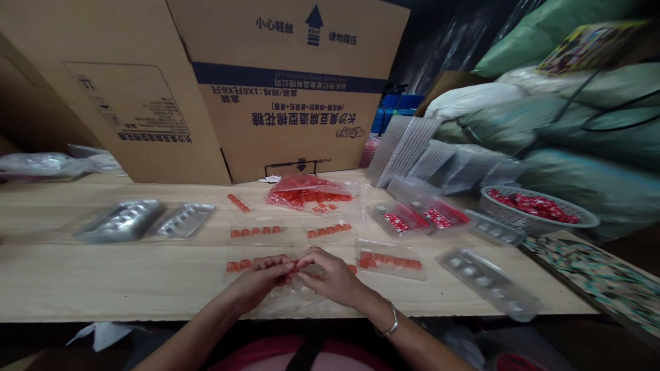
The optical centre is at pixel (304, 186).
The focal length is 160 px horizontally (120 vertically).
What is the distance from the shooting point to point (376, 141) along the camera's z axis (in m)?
0.83

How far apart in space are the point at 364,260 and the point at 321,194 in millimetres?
312

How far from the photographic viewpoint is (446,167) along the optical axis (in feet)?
2.15

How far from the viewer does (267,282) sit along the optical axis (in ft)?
0.84

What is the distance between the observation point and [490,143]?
850 mm

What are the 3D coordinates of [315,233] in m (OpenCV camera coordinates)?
(0.030, 0.172, 0.453)

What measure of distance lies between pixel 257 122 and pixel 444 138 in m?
1.29

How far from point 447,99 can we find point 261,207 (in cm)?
145.2

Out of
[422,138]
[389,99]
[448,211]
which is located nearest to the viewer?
[448,211]

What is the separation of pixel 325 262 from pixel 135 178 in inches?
33.29

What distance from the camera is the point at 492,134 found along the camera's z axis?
82.8 centimetres

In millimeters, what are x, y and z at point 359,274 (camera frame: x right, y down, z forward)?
(126, 268, 372)

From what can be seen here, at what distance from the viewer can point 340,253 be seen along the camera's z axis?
41.5 cm

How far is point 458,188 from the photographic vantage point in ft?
2.20

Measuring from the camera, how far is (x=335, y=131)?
0.67 metres

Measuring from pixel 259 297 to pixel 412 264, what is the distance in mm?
350

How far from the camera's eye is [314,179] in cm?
65.4

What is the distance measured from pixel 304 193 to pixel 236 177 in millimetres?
305

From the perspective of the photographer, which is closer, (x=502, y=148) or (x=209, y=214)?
(x=209, y=214)

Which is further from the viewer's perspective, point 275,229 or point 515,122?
point 515,122

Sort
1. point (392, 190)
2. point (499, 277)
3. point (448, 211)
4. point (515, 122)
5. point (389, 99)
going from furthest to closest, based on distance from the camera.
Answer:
point (389, 99) → point (515, 122) → point (392, 190) → point (448, 211) → point (499, 277)

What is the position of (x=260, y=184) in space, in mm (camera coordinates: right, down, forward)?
(-188, -9, 698)

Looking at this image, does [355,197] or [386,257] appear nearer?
[386,257]
